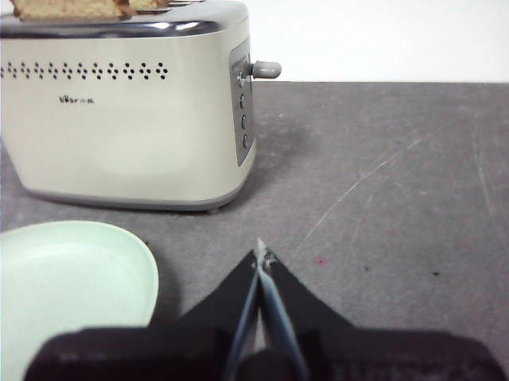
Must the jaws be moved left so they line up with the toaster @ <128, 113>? Yes.
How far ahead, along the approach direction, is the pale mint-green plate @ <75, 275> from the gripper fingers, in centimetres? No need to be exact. About 14 centimetres.
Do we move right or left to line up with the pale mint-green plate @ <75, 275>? Left.
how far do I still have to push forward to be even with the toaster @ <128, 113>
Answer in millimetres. About 189 millimetres.
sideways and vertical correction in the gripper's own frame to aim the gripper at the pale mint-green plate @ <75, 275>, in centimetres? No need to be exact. 15 centimetres to the left / 10 centimetres down.
